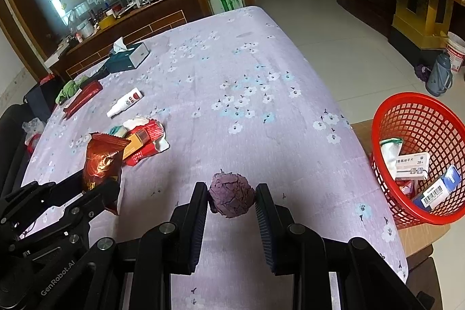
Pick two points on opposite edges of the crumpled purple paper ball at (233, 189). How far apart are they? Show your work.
Real span: about 2.7 cm
Edges: (225, 216), (238, 173)
Span in the image = sqrt((238 - 225)^2 + (216 - 173)^2) = 45 px
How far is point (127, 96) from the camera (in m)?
0.440
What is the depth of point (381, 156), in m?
0.198
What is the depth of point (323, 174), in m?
0.233
